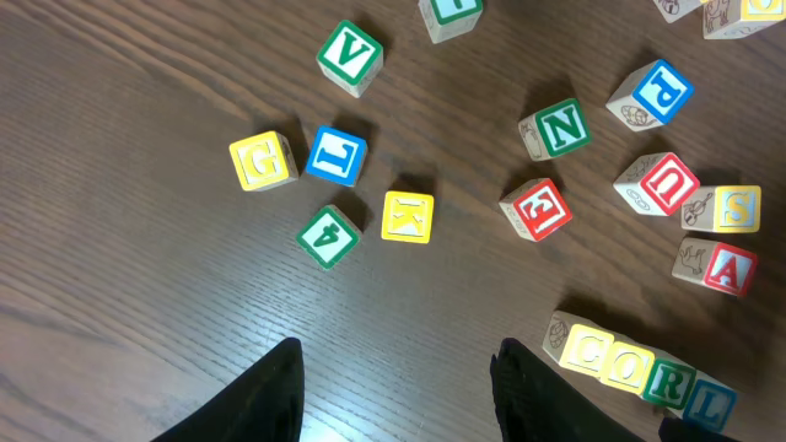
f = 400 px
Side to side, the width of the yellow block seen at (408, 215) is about 3.0 cm.
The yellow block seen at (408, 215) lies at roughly 24.6 cm from the camera.
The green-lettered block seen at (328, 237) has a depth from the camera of 24.6 cm.
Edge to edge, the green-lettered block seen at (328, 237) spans 3.1 cm.
